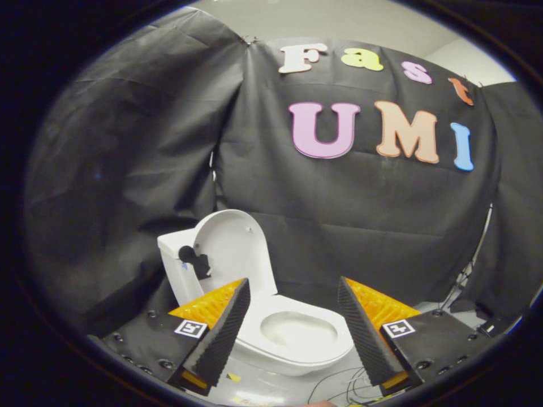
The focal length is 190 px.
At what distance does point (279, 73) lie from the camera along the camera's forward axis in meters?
0.76

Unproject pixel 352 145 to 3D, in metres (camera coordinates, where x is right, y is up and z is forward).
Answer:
(0.335, 0.288, 0.698)

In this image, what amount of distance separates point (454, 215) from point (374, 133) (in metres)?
0.60

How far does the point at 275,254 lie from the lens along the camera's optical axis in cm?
86.5

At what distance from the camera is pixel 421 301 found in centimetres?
66.2

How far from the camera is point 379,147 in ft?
2.15

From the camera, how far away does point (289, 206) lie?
0.82 metres

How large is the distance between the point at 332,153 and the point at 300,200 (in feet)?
0.92

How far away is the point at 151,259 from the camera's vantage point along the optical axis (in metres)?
0.55

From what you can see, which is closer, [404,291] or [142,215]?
[142,215]

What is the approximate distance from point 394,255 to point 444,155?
0.61 metres

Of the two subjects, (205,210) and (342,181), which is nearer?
(342,181)

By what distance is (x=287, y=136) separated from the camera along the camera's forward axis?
2.623 feet

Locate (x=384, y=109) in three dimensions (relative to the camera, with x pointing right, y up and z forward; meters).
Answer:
(0.479, 0.498, 0.612)

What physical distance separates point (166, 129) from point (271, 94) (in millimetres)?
547

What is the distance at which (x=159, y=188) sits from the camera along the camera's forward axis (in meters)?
0.61

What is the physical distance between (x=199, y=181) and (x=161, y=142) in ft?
0.93

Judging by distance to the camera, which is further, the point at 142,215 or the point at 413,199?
the point at 413,199

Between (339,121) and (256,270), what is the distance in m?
0.79

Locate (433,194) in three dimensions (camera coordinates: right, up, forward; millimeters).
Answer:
(717, 59, 596)

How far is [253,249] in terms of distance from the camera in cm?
67.6
